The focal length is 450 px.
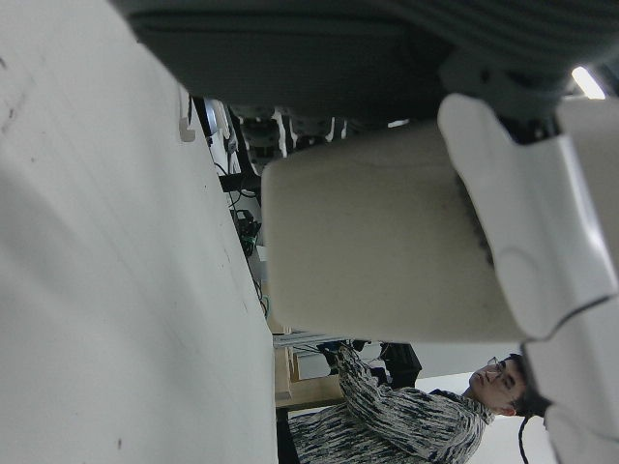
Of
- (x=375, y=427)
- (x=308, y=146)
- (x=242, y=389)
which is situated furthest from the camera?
(x=375, y=427)

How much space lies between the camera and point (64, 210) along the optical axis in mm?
303

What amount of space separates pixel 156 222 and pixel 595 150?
448 mm

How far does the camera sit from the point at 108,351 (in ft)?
1.122

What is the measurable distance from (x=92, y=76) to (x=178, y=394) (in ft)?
1.084

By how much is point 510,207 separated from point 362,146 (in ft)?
0.150

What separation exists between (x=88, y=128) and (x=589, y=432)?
1.226ft

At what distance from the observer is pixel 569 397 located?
0.075 m

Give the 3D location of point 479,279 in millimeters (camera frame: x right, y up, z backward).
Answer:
(38, -11, -101)

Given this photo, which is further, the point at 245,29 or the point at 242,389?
the point at 242,389

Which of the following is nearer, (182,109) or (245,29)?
(245,29)

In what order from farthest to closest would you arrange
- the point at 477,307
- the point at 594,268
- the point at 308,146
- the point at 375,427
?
the point at 375,427 → the point at 308,146 → the point at 477,307 → the point at 594,268

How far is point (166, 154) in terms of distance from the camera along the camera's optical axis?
0.548 meters

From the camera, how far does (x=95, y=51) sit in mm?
380

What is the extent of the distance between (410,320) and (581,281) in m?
0.042

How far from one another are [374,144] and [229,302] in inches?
29.11

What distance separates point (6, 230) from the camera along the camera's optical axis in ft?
0.796

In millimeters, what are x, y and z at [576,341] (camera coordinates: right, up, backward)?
(42, -18, -71)

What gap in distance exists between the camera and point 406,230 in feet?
0.345

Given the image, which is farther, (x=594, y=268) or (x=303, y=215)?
(x=303, y=215)

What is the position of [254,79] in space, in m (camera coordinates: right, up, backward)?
(-0.011, 0.030, -0.088)

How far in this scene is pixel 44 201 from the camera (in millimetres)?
281

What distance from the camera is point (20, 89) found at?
271mm
